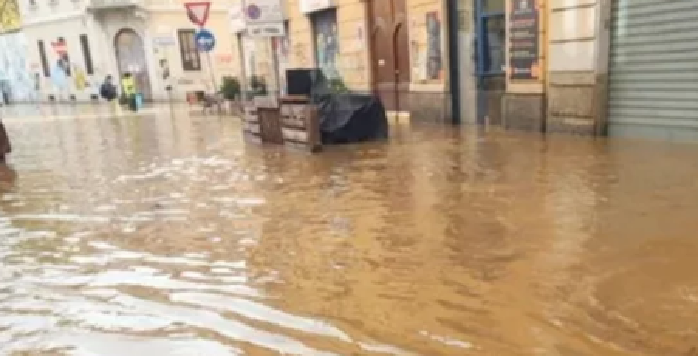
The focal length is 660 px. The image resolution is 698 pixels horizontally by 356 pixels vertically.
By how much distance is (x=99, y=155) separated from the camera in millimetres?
12506

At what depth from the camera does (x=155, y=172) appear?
982 cm

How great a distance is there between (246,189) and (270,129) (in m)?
4.53

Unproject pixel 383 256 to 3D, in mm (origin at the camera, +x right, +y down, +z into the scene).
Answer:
(254, 564, 4643)

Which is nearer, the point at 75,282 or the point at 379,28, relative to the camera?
the point at 75,282

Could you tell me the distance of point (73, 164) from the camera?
1134cm

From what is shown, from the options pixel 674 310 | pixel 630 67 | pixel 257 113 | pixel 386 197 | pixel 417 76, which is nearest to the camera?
pixel 674 310

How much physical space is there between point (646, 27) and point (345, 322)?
7897 mm

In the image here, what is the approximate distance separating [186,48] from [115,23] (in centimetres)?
396

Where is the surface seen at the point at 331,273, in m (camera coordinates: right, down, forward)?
(-0.10, 0.64, 4.35)

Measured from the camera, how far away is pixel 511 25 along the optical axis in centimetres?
1174

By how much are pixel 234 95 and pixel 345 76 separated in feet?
24.3

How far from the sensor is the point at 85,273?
4.80 metres

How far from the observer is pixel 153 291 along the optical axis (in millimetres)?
4242

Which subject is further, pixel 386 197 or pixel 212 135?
pixel 212 135

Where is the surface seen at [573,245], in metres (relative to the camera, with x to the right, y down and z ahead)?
(1.60, 0.48, 4.52)

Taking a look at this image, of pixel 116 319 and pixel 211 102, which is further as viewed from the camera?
pixel 211 102

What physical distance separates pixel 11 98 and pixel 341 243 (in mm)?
48111

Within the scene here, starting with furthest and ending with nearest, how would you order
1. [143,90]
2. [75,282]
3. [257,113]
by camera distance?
1. [143,90]
2. [257,113]
3. [75,282]

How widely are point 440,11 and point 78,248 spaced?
10.0 m

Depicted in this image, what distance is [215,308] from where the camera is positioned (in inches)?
151

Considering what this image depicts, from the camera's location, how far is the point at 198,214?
6596 millimetres

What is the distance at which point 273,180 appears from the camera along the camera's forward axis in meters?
8.35
